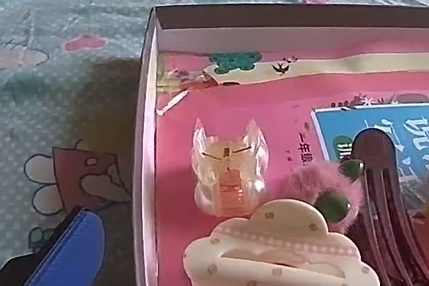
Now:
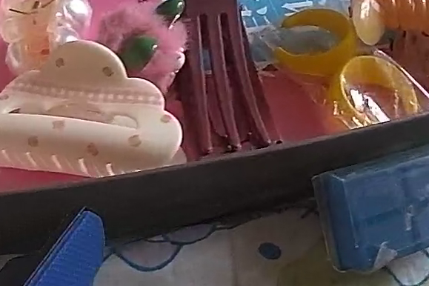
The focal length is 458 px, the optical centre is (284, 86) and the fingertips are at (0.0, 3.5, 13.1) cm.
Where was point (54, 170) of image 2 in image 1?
out of view
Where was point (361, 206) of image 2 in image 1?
out of view
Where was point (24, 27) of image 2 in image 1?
[218, 171]
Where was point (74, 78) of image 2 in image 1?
[282, 230]
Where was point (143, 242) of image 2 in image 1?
out of view
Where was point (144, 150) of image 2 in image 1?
out of view
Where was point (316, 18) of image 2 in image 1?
out of view
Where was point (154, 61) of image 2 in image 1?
[346, 217]
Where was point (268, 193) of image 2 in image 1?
out of view
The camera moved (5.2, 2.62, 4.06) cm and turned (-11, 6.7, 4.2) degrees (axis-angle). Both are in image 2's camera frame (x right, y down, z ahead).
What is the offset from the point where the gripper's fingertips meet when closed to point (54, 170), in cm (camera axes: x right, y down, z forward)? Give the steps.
In image 1: out of view, so can't triangulate
Estimated depth ≈ 13.8 cm
Right of the camera ≈ -7.7 cm
Down from the camera ≈ 2.8 cm
Offset = (right, down, depth) - fingertips = (-7.7, 2.8, 13.8) - (0.0, 3.5, 13.1) = (-7.7, -0.7, 0.7) cm
Between the fingers? no
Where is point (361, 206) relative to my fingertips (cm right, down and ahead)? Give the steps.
In image 1: out of view, so can't triangulate
Estimated depth ≈ 12.4 cm
Right of the camera ≈ 2.2 cm
Down from the camera ≈ 3.4 cm
Offset = (right, down, depth) - fingertips = (2.2, 3.4, 12.4) - (0.0, 3.5, 13.1) = (2.2, -0.1, -0.7) cm
Between the fingers? maybe
